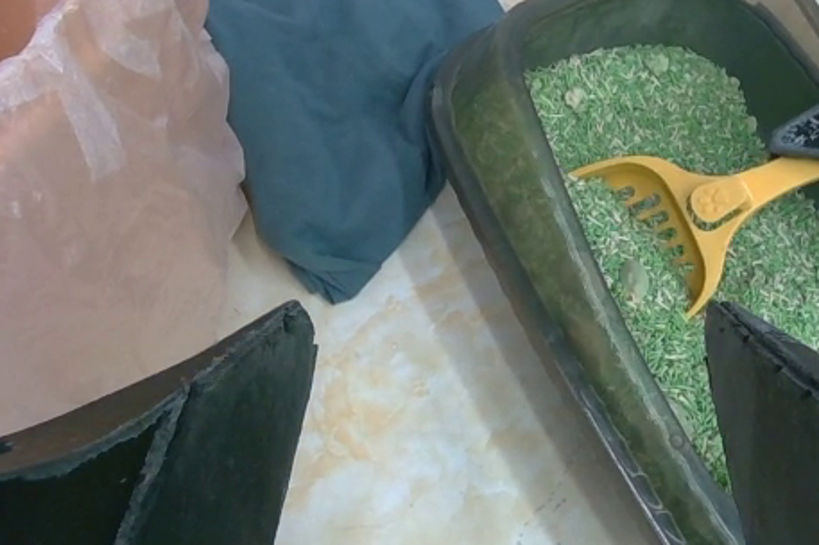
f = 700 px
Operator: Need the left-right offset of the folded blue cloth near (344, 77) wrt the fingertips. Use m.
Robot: left: 0.093
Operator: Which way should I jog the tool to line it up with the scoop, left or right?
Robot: right
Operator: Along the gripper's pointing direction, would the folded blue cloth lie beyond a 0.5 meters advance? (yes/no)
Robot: No
